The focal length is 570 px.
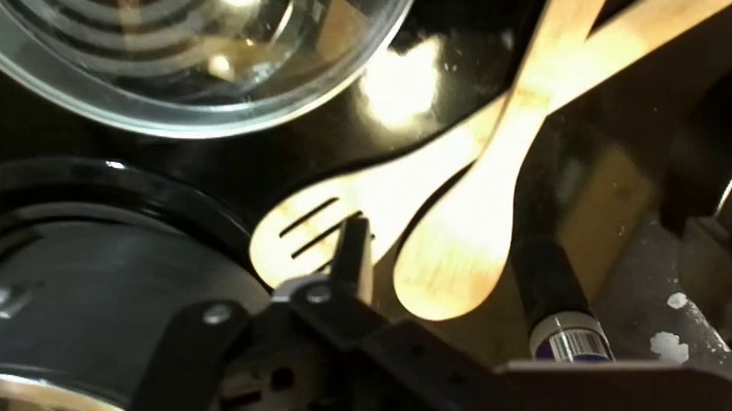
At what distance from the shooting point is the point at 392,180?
29.8 centimetres

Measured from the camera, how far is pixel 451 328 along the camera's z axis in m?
0.350

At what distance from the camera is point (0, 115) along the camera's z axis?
30.3 cm

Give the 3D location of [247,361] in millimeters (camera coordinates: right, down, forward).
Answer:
(-21, 28, 108)

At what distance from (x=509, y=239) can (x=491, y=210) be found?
2.1cm

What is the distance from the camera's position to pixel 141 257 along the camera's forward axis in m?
0.283

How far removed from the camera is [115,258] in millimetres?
279

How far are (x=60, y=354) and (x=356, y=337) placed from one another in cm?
16.1

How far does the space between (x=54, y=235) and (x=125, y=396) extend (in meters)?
0.135

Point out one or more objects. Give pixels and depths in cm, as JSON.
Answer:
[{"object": "wooden spoon", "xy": [465, 238], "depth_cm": 30.8}, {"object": "slotted turner", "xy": [403, 183], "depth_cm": 29.8}]

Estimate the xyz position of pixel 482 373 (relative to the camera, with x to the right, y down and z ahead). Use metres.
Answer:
(0.018, 0.025, 0.086)

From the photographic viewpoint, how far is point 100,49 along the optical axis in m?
0.273

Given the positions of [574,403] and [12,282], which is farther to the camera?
[12,282]

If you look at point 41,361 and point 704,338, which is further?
point 704,338

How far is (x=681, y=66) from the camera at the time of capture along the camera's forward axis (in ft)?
0.873

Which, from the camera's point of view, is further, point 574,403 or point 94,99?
point 94,99

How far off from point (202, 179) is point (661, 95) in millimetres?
240

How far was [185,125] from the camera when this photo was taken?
0.855ft
